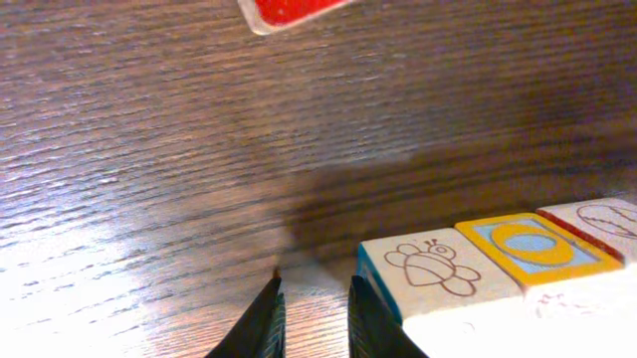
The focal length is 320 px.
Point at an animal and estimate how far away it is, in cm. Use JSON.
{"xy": [430, 268], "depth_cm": 8.5}
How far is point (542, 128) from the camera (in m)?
0.095
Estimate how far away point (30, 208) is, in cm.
7.4
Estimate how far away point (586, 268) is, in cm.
8.1
